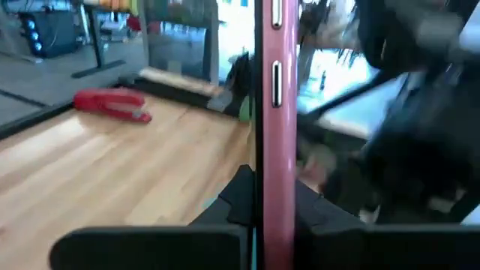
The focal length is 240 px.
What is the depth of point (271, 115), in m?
0.07
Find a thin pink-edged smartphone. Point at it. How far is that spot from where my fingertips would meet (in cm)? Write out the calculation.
Where the fingertips would meet: pixel (264, 180), depth: about 11.0 cm
Thin pink-edged smartphone: pixel (275, 12), depth: about 6.4 cm
Forward = object depth - fingertip depth = 6.4 - 11.0 = -4.6 cm
Right of the fingertips: about -0.1 cm
Down from the fingertips: about -5.2 cm
Total distance = sqrt(forward^2 + right^2 + down^2) = sqrt((-4.6)^2 + (-0.1)^2 + (-5.2)^2) = 6.9 cm
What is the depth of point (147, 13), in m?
1.36
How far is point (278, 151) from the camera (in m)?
0.07
